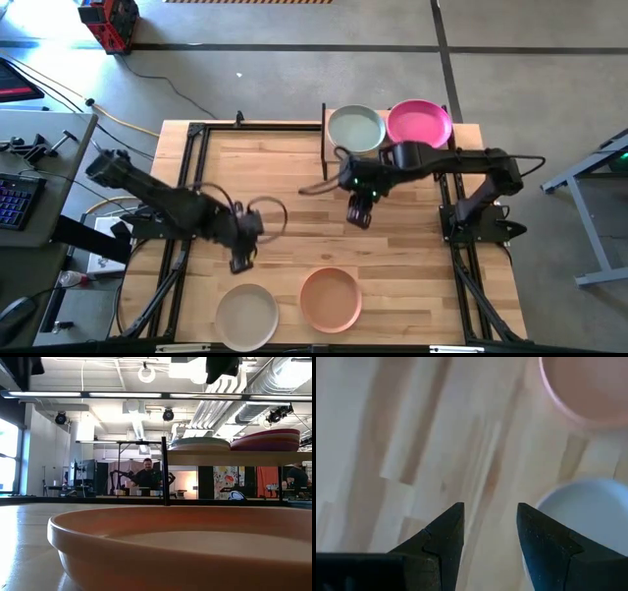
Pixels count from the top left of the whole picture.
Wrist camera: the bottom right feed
> How far into the scene is the surface at <549, 411>, counting from the camera in millimeters? No need to be exact.
289 mm
> Is the surface at <541, 540> farther from the camera than the surface at <596, 406>? Answer yes or no.
no
> What depth would a depth sensor at the camera report for the off-white plate seen at <590, 518> in millimeters? No need to be exact.
298 mm
